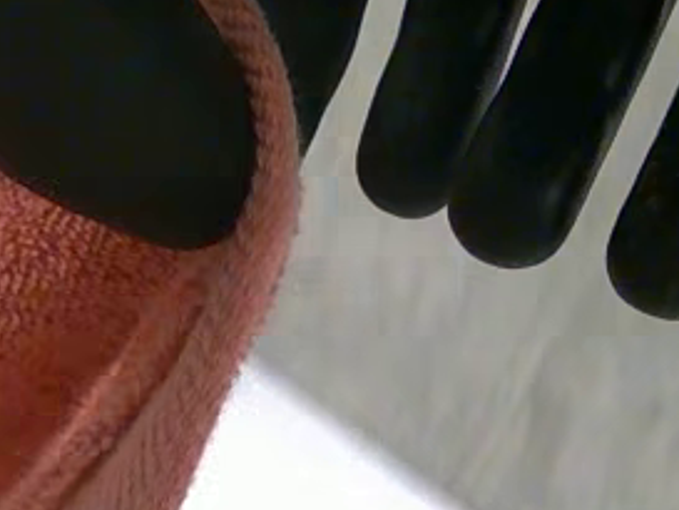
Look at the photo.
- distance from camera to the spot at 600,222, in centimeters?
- 70 cm
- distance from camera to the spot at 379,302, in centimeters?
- 80 cm
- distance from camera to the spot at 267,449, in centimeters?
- 73 cm
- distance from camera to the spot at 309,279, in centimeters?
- 84 cm
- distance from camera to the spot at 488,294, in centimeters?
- 75 cm
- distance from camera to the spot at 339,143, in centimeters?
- 83 cm
